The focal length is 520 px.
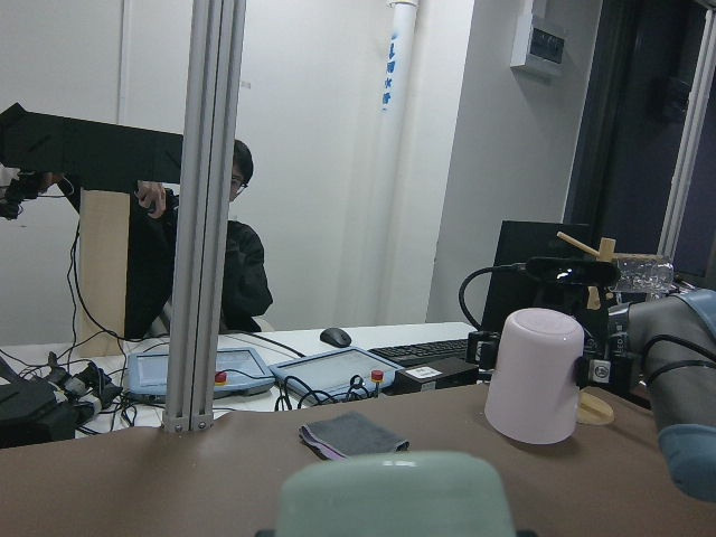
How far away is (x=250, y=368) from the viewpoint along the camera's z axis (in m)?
1.207

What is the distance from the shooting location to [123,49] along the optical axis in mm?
2253

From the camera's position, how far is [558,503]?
2.288 ft

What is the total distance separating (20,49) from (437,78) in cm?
181.6

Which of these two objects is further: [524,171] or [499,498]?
[524,171]

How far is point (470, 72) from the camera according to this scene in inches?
96.54

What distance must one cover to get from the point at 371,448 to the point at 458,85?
208.8 centimetres

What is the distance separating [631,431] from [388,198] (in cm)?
199.1

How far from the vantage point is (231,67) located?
0.681 metres

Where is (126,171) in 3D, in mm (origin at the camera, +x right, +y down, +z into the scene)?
(-533, -230, 1197)

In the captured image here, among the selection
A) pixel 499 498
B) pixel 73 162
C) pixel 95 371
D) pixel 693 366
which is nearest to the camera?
pixel 499 498

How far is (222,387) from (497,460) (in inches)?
22.86

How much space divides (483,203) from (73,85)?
1.964 metres

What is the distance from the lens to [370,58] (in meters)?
2.872

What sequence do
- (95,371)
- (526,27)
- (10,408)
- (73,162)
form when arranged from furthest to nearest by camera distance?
(526,27) → (73,162) → (95,371) → (10,408)

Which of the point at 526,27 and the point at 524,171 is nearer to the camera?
the point at 526,27

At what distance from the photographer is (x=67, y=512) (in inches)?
22.02

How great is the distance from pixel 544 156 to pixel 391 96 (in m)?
0.906

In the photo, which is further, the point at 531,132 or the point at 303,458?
the point at 531,132

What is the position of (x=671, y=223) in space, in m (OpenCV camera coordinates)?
(0.790, -0.122, 1.311)

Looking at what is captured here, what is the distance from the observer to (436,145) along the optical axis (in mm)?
2566

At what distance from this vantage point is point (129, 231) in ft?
4.381

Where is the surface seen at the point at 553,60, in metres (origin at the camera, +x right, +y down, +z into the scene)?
(0.988, -1.069, 2.639)
